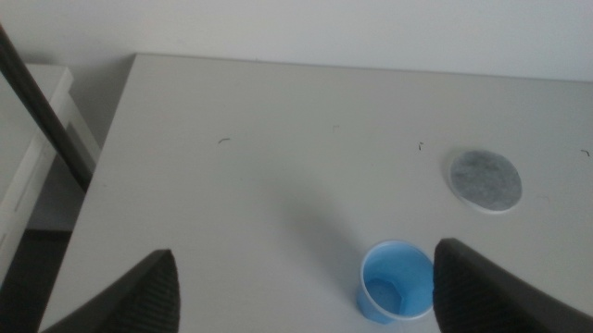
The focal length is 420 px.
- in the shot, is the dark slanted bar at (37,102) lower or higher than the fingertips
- higher
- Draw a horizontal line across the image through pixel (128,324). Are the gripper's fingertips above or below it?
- above
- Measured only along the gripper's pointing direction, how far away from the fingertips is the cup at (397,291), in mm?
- approximately 265 millimetres
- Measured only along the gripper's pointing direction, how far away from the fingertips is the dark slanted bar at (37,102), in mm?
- approximately 299 millimetres
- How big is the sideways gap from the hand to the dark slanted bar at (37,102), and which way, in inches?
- 9.9 inches to the left
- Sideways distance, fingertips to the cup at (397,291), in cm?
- 10.2 centimetres to the right
